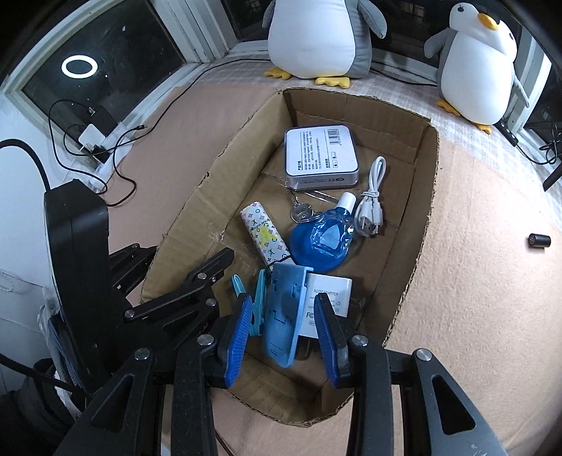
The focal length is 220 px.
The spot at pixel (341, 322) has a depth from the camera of 3.4 inches.
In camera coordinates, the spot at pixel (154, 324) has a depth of 4.4 inches.
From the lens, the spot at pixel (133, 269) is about 5.8 inches away.
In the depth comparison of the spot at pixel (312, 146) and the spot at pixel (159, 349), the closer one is the spot at pixel (159, 349).
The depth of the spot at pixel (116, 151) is 12.5 inches.
